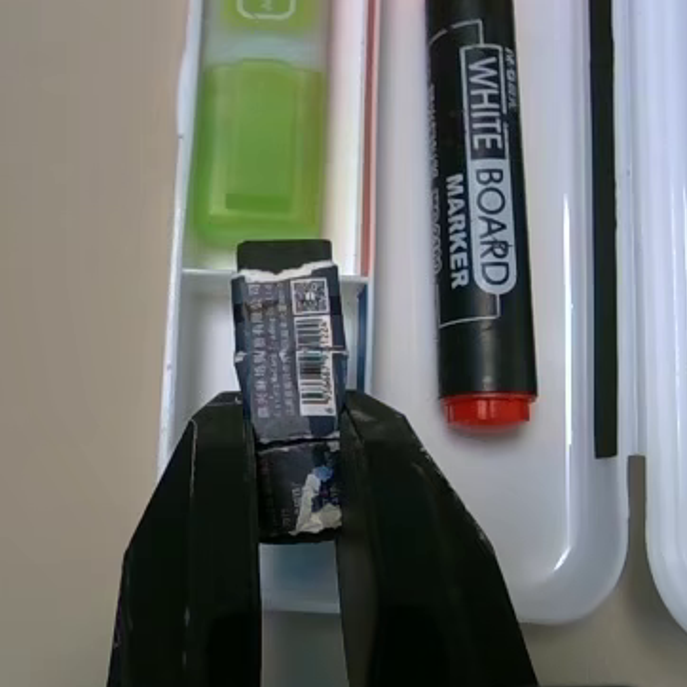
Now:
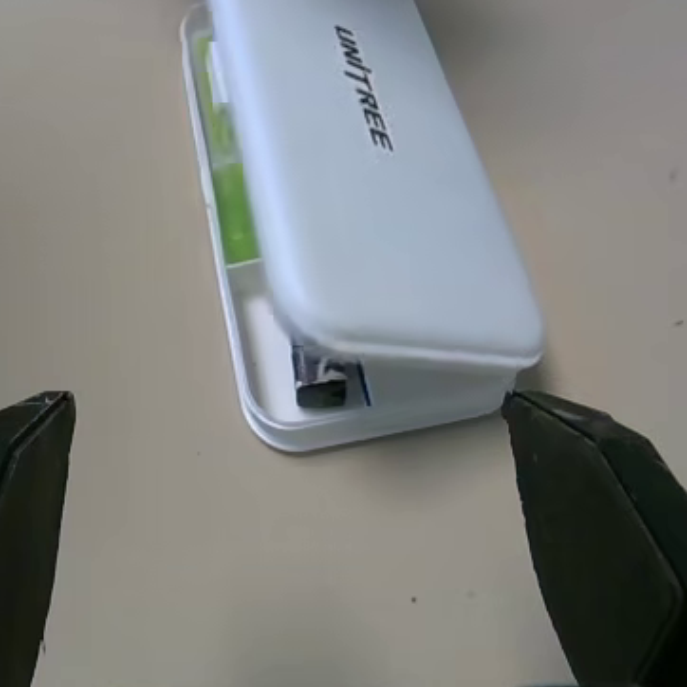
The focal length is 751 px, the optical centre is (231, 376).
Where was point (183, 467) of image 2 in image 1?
[52, 601]
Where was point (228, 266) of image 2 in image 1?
[193, 267]
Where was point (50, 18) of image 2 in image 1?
out of view
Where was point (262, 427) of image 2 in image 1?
hidden
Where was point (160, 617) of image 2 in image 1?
out of view
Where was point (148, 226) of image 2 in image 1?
[81, 146]
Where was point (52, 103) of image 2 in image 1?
out of view
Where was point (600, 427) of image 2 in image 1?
on the gripper
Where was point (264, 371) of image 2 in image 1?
hidden
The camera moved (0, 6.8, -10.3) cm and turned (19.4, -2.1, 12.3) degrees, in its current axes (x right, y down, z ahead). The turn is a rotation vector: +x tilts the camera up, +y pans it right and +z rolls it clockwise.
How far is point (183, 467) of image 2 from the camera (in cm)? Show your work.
Same point in image 1: (52, 601)
Lens distortion: small
Without the rotation = (52, 601) rotated by (-19.4, 2.1, -12.3) degrees = (141, 958)
Parallax in y = 958 − 467 = 491 px
Pixels from centre = 958 − 376 = 582 px
Depth = (focal length × move down − pixels from centre × move ahead) / parallax = (751 × 6.8 − 582 × (-10.3)) / 491 = (5106.8 − (-5994.6)) / 491 = 11101.4 / 491 = 22.6 cm
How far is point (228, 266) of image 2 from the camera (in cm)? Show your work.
Same point in image 1: (193, 267)
Lens distortion: small
Without the rotation = (193, 267) rotated by (-19.4, 2.1, -12.3) degrees = (225, 530)
Parallax in y = 530 − 266 = 264 px
Pixels from centre = 530 − 376 = 154 px
Depth = (focal length × move down − pixels from centre × move ahead) / parallax = (751 × 6.8 − 154 × (-10.3)) / 264 = (5106.8 − (-1586.2)) / 264 = 6693 / 264 = 25.4 cm
